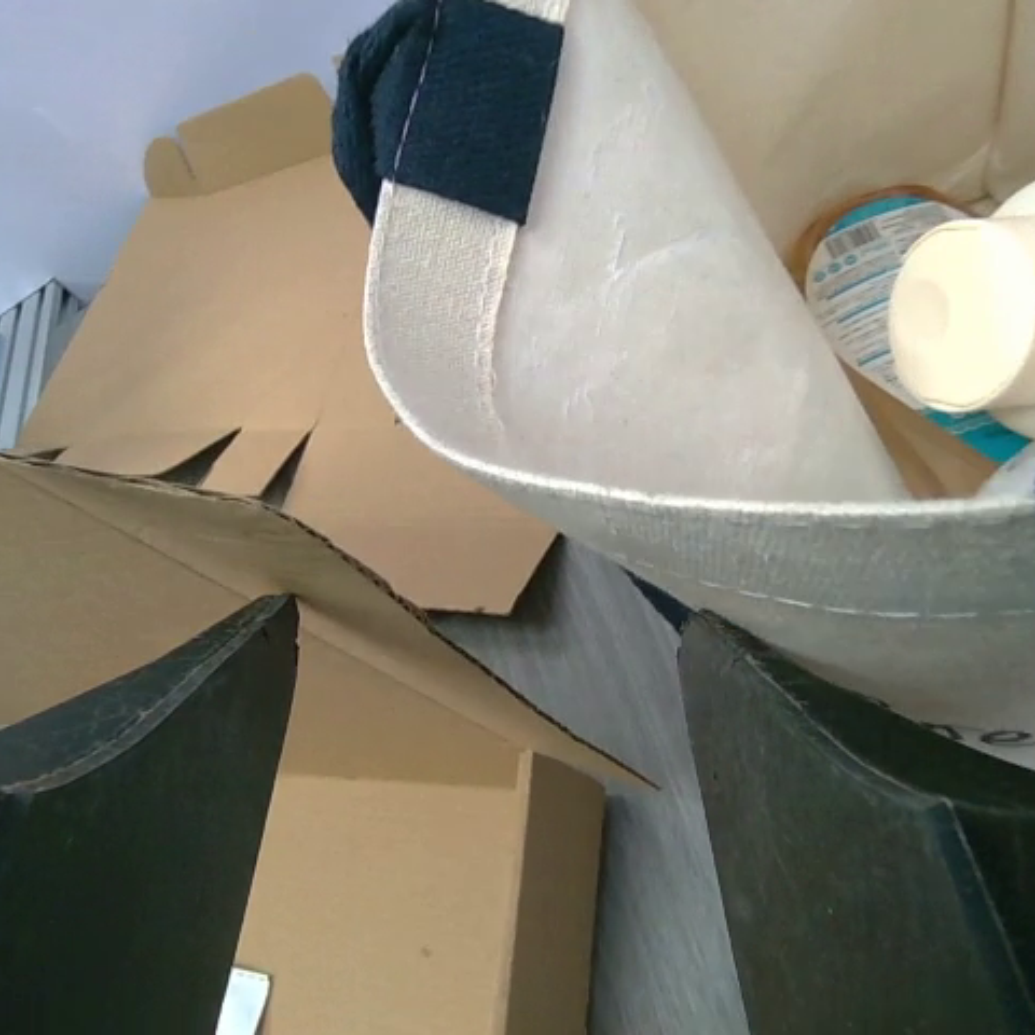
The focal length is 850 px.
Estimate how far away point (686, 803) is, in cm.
29.7
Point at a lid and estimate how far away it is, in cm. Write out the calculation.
Position in the image: (1012, 311)
Opposite edges: (1005, 217), (1025, 404)
Size in pixels = sqrt((1025 - 1005)^2 + (404 - 217)^2) = 188 px
Physical size ≈ 4.7 cm
Depth = focal length * physical size / size in pixels = 850 * 4.7 / 188 = 21.2 cm
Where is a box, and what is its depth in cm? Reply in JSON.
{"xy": [428, 874], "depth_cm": 32.8}
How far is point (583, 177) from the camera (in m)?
0.17
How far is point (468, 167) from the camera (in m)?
0.16
